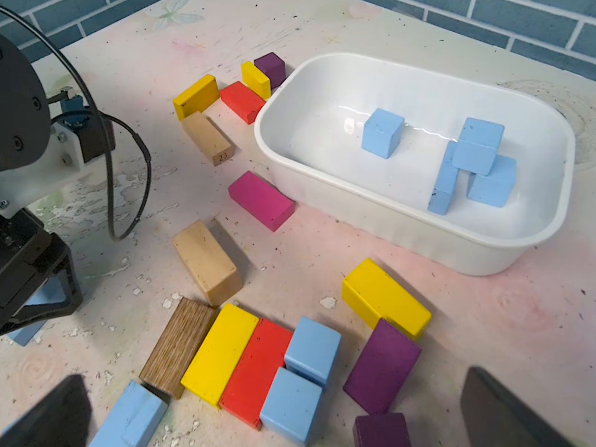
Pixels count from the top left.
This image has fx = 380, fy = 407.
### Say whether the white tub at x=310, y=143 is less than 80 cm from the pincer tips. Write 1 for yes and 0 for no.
1

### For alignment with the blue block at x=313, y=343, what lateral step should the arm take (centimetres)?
It comes to 3.0 cm right.

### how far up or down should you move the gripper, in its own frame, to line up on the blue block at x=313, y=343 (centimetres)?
For the arm to point straight at the blue block at x=313, y=343, its up/down shift in the gripper frame is 12.0 cm down.

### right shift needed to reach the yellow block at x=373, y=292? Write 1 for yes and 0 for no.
1

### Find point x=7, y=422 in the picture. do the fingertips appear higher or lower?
The fingertips are higher in the picture.

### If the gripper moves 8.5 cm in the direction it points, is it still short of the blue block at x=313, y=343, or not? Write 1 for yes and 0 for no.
1

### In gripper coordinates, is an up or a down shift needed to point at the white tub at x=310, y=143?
For pointing at the white tub at x=310, y=143, the required vertical shift in the gripper frame is down.

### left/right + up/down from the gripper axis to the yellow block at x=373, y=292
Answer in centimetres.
The gripper should go 7.6 cm right and 10.6 cm down.

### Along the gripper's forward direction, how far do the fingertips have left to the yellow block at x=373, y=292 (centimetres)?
Approximately 14.5 cm.

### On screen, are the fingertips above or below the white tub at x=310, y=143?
The fingertips appear below the white tub at x=310, y=143 in the picture.

